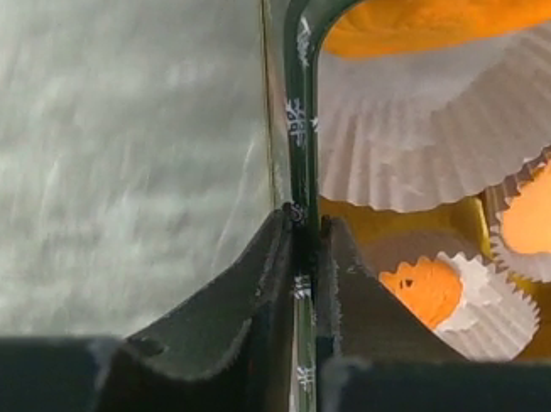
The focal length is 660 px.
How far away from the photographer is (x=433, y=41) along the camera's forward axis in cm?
13.3

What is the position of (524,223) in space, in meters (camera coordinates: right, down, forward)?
(0.066, 0.005, 0.171)

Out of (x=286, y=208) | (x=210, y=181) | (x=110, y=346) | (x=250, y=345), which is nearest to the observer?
(x=110, y=346)

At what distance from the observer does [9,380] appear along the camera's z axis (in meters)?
0.035

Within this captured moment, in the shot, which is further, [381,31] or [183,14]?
[183,14]

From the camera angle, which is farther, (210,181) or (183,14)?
(210,181)

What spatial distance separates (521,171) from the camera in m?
0.159

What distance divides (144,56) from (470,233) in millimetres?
97

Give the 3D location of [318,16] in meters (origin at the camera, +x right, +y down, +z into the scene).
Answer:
(0.007, -0.030, 0.100)

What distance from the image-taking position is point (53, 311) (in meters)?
0.210

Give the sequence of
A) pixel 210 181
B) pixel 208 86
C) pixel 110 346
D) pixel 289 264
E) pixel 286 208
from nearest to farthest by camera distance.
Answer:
1. pixel 110 346
2. pixel 289 264
3. pixel 286 208
4. pixel 208 86
5. pixel 210 181

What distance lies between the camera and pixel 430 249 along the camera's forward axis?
175 millimetres

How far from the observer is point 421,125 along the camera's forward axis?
0.492 feet

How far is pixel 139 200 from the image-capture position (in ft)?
0.607

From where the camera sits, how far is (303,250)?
119 mm

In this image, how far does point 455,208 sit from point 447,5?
64 millimetres

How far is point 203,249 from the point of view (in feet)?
0.661

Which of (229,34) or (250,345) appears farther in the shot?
(229,34)

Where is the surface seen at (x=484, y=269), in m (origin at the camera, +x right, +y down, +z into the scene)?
(0.058, 0.018, 0.182)

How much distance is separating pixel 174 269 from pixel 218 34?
80 mm

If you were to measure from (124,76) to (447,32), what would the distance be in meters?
0.076

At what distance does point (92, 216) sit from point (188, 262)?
1.30 inches

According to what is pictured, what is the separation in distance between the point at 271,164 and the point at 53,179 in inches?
2.23
